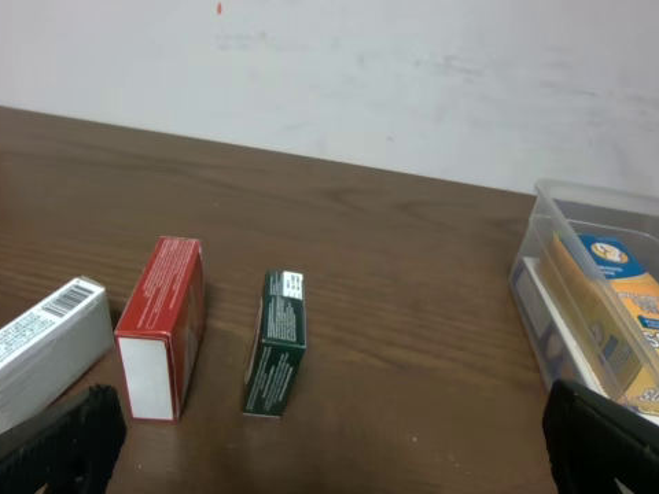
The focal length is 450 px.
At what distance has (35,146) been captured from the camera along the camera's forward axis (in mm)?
531

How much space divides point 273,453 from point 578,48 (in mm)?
524

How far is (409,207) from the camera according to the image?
52.6 cm

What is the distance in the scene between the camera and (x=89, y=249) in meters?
0.38

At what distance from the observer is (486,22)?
19.54 inches

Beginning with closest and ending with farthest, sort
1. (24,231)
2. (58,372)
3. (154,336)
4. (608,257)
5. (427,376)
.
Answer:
1. (154,336)
2. (58,372)
3. (427,376)
4. (608,257)
5. (24,231)

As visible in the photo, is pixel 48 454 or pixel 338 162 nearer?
pixel 48 454

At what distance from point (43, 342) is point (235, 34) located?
430mm

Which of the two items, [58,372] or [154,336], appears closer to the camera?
[154,336]

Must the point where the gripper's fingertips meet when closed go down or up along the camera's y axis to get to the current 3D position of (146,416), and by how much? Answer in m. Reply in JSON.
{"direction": "down", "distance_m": 0.064}

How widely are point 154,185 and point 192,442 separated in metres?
0.32

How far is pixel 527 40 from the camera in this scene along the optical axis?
0.50m

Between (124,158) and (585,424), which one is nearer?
(585,424)

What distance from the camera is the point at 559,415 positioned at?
0.279ft

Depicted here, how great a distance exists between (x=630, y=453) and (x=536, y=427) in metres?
0.26

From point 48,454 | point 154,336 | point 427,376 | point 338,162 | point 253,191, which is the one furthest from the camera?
point 338,162

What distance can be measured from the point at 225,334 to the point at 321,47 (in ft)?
1.22

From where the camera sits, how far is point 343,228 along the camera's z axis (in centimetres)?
46.7

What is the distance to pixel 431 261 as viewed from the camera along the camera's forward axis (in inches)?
17.24

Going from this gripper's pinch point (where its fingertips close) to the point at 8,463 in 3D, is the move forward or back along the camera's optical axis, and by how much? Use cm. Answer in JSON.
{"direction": "back", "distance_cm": 2.8}

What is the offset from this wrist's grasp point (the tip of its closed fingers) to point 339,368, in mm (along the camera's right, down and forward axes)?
(9, 51, 216)

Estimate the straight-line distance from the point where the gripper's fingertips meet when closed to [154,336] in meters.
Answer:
0.15

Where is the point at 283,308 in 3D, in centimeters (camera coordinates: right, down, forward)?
(-2.7, 3.5, 25.7)

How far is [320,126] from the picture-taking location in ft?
1.92

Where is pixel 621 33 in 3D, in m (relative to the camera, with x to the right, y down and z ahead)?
(0.319, -0.234, 0.488)

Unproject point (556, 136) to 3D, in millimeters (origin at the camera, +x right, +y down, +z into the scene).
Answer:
(282, -138, 556)

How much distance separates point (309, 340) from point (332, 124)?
340 millimetres
